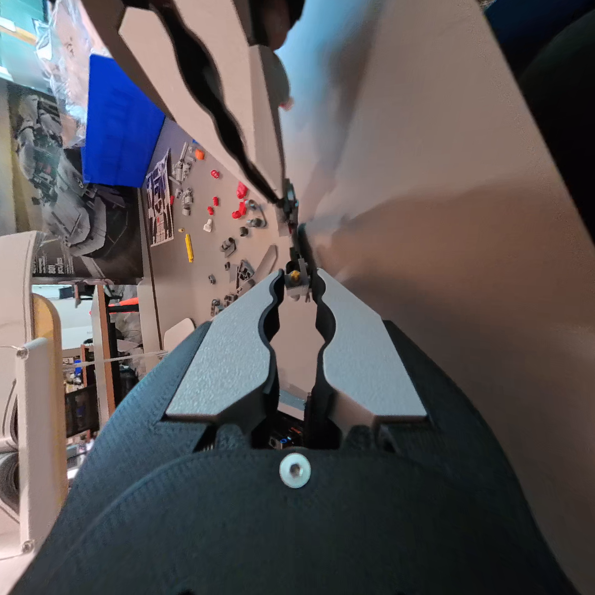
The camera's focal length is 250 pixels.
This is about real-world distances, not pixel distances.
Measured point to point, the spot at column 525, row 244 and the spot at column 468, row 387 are 69 mm apart.
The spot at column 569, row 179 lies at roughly 97 mm from the camera.
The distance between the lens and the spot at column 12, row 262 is 303 mm.
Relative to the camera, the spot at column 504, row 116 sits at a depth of 106 mm.
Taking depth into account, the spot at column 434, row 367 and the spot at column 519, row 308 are 63 mm apart.
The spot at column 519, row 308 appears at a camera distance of 105 mm.
